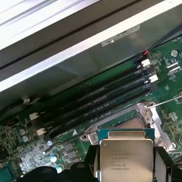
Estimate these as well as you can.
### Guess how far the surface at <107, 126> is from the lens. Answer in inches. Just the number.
9.5

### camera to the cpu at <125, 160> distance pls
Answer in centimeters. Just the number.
13.2

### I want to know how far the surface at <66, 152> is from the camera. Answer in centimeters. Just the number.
25.0

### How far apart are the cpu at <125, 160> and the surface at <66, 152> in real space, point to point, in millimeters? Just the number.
133

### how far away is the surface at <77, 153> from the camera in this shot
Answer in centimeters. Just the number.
24.8

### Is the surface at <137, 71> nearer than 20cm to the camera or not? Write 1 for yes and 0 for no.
0

